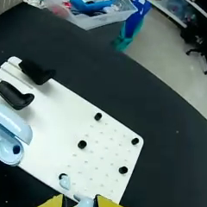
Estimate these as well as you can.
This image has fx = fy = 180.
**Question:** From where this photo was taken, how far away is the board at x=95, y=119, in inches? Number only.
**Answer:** 12.4

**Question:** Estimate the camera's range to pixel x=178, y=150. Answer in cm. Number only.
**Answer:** 37.5

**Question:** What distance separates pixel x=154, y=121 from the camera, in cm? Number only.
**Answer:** 38.1

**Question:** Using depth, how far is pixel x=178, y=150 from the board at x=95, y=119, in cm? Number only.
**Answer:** 20.8

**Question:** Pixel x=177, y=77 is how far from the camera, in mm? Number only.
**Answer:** 1949

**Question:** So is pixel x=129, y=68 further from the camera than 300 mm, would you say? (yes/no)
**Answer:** Yes

